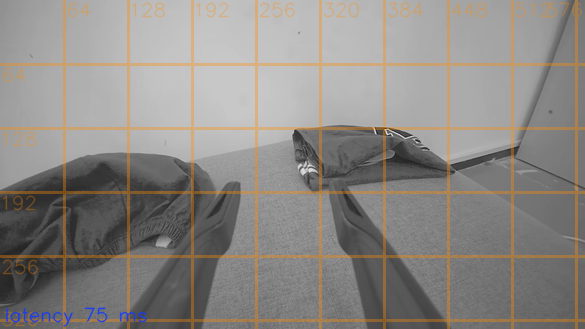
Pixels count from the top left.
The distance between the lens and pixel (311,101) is 587mm.
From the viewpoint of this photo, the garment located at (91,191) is 219mm away.
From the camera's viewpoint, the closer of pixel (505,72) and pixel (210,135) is pixel (210,135).
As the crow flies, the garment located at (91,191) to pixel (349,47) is 585mm.
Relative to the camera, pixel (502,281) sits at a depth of 172mm.
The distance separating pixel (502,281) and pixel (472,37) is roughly 728mm.
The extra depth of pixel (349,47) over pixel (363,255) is 471mm.
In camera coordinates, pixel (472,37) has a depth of 599mm.
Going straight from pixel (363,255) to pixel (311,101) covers 565mm.
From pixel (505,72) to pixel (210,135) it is 921mm.
